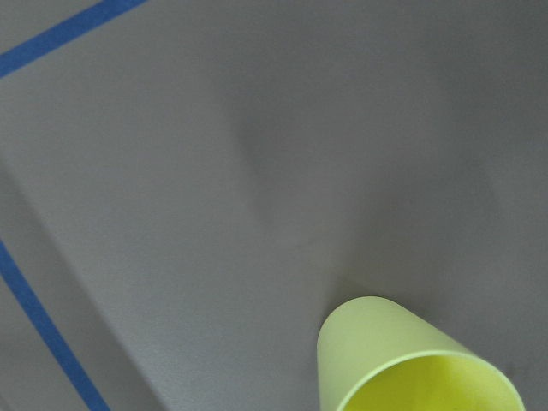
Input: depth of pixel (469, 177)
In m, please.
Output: 0.216 m.
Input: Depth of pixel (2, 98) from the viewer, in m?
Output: 0.196 m.
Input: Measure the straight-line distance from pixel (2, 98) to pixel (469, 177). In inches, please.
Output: 9.6 in.
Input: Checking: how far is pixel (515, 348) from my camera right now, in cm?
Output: 23.3 cm.
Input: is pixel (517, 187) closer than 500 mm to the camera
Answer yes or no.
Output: Yes.
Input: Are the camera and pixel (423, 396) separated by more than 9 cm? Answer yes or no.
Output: Yes.
